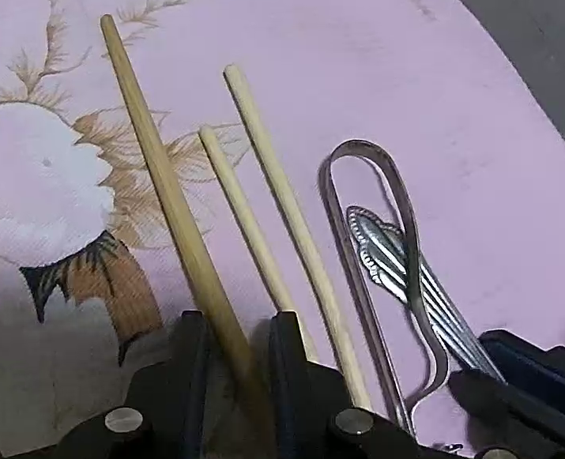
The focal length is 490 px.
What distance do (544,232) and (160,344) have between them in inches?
6.37

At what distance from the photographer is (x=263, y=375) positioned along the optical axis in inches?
4.76

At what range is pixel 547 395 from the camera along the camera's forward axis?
0.13m

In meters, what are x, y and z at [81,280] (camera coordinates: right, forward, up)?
(-0.049, 0.113, -0.013)

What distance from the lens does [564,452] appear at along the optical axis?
11.2 centimetres

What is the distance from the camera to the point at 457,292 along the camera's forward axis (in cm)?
15.6

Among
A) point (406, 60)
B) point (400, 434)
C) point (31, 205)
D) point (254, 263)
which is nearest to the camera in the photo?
point (400, 434)

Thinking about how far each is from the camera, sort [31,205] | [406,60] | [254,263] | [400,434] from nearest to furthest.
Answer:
[400,434], [31,205], [254,263], [406,60]

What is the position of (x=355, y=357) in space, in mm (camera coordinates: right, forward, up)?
(21, 133, -36)

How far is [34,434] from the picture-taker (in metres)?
0.09

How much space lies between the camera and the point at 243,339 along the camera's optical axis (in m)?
0.12

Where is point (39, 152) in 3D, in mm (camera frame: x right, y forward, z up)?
(-67, 120, 21)

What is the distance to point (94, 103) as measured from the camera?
0.439ft

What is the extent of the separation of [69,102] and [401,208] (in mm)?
112

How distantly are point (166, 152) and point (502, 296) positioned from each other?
0.13 m

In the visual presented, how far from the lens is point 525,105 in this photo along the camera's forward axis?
0.22 metres

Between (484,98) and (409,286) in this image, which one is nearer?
(409,286)

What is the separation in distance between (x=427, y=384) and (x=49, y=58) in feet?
0.51

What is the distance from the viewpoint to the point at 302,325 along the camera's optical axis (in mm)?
132

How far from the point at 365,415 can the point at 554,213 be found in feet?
0.53

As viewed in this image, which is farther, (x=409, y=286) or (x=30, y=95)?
(x=409, y=286)

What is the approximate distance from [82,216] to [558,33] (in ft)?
2.68
